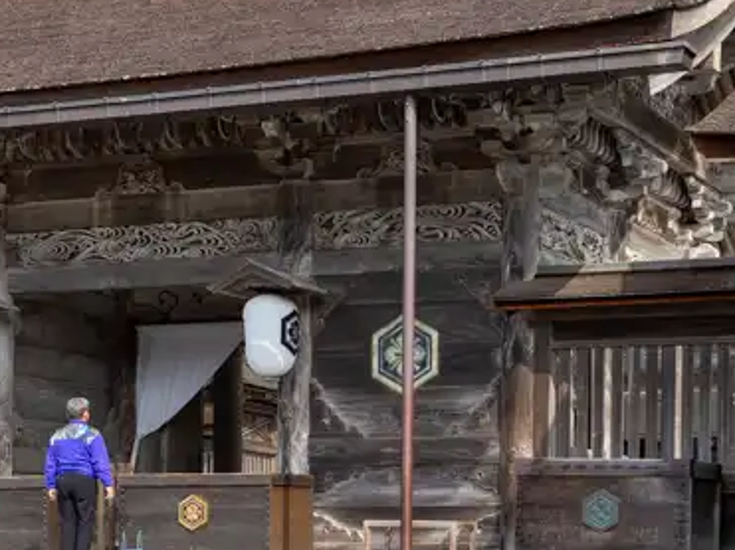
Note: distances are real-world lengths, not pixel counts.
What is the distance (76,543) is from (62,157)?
4.39m

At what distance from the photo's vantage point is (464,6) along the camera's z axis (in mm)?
14736

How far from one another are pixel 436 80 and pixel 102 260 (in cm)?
480

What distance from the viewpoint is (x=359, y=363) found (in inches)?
635

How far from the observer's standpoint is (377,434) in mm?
16072

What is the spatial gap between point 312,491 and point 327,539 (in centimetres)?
79

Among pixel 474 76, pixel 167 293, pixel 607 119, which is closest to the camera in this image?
pixel 474 76

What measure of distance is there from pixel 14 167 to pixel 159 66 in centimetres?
279

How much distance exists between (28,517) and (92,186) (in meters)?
3.39

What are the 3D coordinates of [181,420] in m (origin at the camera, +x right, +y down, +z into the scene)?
(-1.86, 1.45, 19.98)

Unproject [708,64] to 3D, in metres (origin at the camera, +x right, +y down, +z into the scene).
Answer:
(2.66, -1.65, 15.64)

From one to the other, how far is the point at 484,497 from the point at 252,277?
2.49 meters

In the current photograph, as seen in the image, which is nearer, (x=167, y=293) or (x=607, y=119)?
(x=607, y=119)

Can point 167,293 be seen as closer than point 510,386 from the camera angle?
No

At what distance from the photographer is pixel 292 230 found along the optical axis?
54.0ft

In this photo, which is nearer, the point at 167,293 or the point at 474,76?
the point at 474,76

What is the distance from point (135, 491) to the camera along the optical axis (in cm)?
1495

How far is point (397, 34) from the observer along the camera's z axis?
14.5 metres

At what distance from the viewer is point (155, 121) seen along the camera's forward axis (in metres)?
16.0

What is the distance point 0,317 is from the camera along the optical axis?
1740 centimetres

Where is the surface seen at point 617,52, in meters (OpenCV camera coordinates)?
(1.64, -1.46, 13.16)

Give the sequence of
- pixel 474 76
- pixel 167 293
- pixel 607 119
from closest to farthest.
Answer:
pixel 474 76, pixel 607 119, pixel 167 293

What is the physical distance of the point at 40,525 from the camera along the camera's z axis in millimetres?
15075
